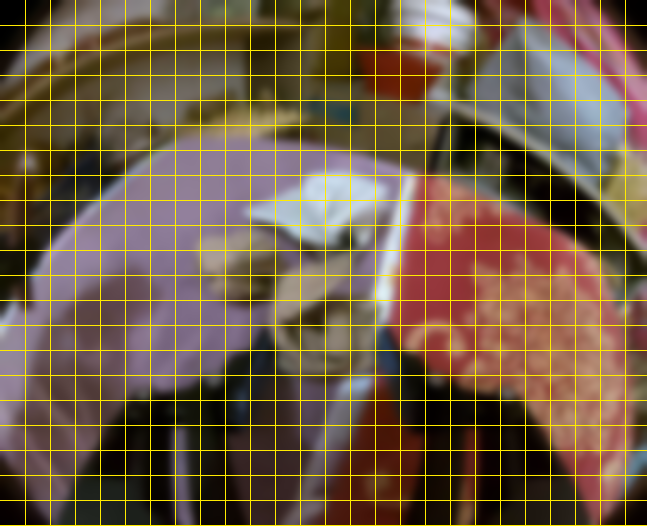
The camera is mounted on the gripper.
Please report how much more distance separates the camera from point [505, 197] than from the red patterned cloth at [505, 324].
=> Roughly 0.417 m farther from the camera.
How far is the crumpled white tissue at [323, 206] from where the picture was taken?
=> The crumpled white tissue at [323, 206] sits about 0.161 m away.
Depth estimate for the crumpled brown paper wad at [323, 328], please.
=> Roughly 0.114 m.
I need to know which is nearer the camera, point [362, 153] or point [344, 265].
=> It's point [344, 265].
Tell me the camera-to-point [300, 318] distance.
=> Close to 0.111 m.
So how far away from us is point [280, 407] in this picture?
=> About 0.106 m from the camera.
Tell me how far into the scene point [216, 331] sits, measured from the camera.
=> Estimated at 0.129 m.
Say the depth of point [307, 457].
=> Maybe 0.090 m.
